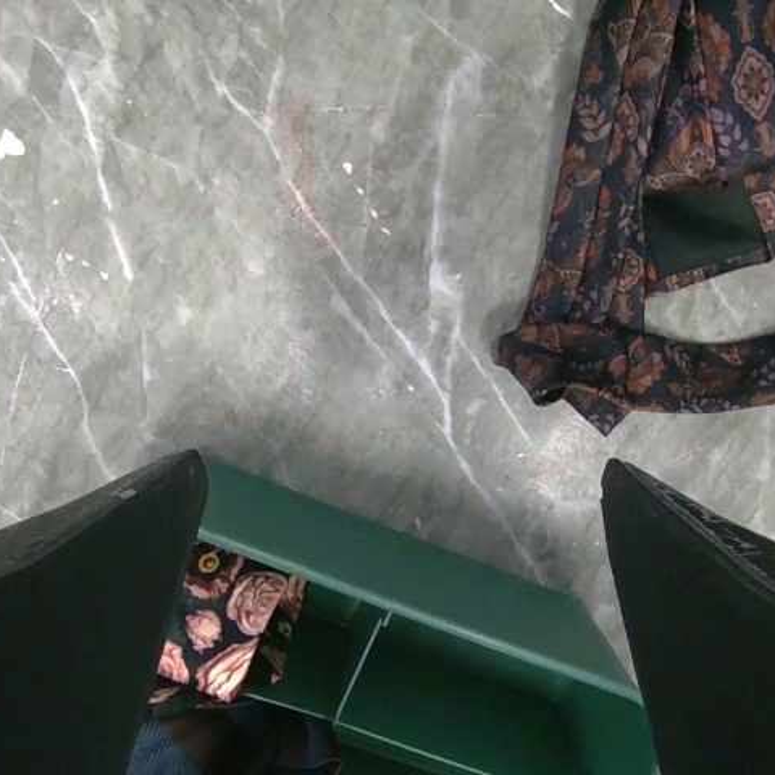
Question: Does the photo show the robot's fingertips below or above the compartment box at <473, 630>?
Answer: above

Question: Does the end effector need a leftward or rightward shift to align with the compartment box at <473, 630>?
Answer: right

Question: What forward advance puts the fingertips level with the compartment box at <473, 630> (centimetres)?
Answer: 0.7

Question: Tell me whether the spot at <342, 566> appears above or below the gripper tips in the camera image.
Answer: below

